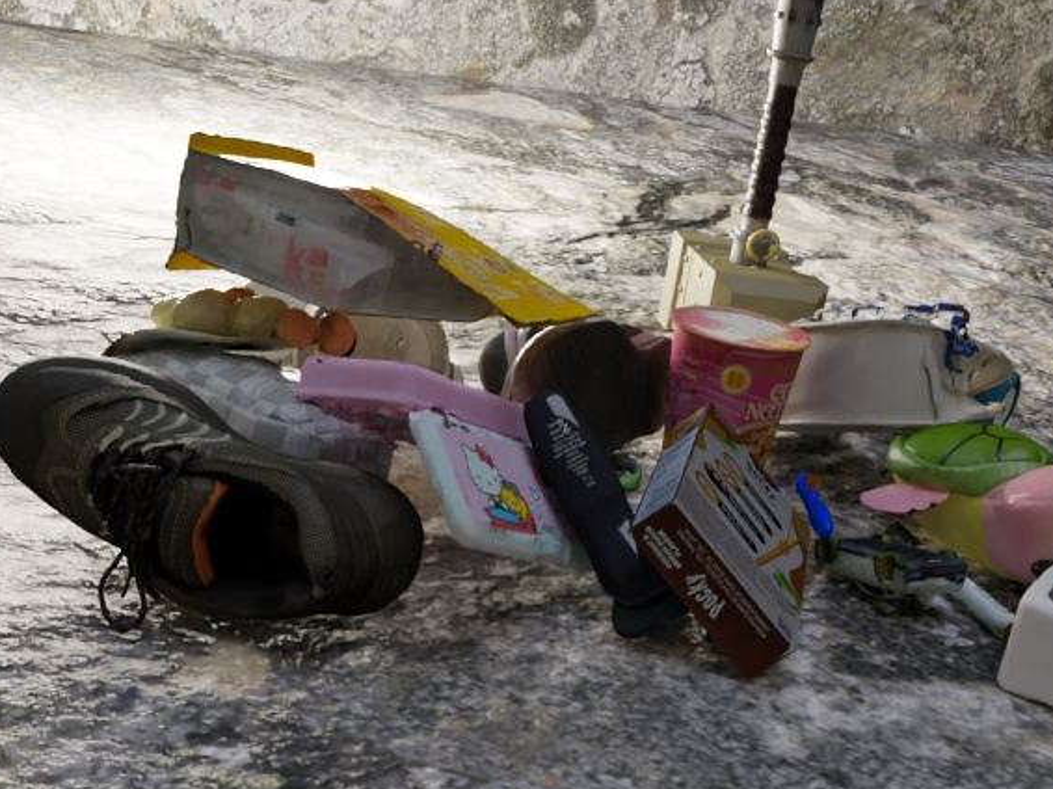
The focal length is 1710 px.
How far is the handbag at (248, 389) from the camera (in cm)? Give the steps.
Opposite edges: (151, 321), (390, 464)
True size ≈ 16.1 cm
Size in the image = sqrt((390 - 151)^2 + (464 - 321)^2) = 279 px
Distance from the camera = focal length * true size / size in the image = 1710 * 16.1 / 279 = 98.7 cm
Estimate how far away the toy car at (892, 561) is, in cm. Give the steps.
Opposite edges: (817, 545), (962, 584)
True size ≈ 9.0 cm
Size in the image = sqrt((962 - 817)^2 + (584 - 545)^2) = 150 px
Distance from the camera = focal length * true size / size in the image = 1710 * 9.0 / 150 = 102.6 cm
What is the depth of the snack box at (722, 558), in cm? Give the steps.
Opposite edges: (660, 456), (798, 629)
True size ≈ 12.4 cm
Size in the image = sqrt((798 - 660)^2 + (629 - 456)^2) = 221 px
Distance from the camera = focal length * true size / size in the image = 1710 * 12.4 / 221 = 95.9 cm
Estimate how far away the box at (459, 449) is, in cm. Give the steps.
Opposite edges: (359, 359), (587, 566)
True size ≈ 16.7 cm
Size in the image = sqrt((587 - 359)^2 + (566 - 359)^2) = 308 px
Distance from the camera = focal length * true size / size in the image = 1710 * 16.7 / 308 = 92.7 cm
